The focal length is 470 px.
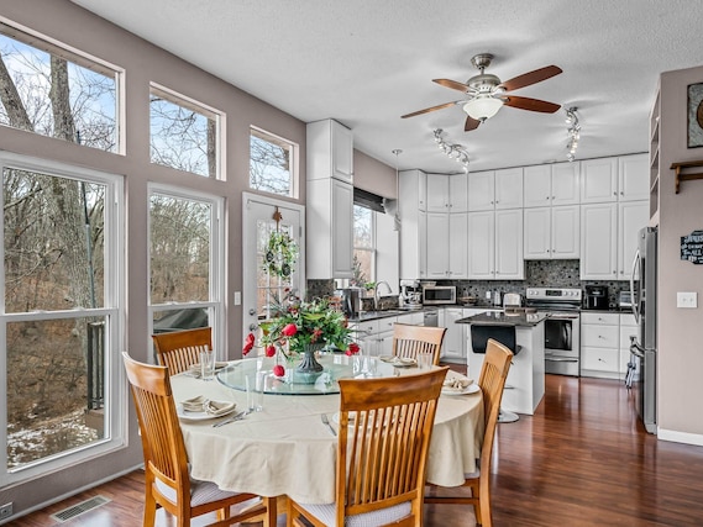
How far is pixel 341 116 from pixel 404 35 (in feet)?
5.43

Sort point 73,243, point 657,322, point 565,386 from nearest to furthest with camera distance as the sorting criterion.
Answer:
point 73,243 → point 657,322 → point 565,386

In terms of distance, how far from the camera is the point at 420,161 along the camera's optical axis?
642 centimetres

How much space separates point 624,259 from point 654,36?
3543 millimetres

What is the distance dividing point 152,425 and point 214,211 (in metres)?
2.25

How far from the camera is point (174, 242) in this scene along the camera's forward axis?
348cm

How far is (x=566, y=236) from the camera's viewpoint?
636 cm

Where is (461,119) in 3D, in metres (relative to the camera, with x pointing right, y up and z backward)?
(1.08, 1.43, -4.68)

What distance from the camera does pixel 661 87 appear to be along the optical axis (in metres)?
3.69

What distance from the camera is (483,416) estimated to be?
7.02 feet

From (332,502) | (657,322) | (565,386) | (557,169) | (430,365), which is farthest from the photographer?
(557,169)

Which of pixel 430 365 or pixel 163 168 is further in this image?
pixel 163 168

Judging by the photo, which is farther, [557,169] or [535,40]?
[557,169]

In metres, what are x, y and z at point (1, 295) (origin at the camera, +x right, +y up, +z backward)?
(-1.82, -0.17, -2.46)

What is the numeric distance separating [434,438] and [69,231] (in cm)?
243

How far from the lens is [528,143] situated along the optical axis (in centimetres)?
556

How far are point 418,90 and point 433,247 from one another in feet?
11.1

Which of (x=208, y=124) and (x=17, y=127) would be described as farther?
(x=208, y=124)

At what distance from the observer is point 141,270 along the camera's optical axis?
3.14 metres

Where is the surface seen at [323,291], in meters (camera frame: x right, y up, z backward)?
(-0.30, -0.30, -5.05)

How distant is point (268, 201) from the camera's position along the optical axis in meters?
4.31

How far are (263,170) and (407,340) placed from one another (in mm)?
2182

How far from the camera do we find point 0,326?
2.44 meters
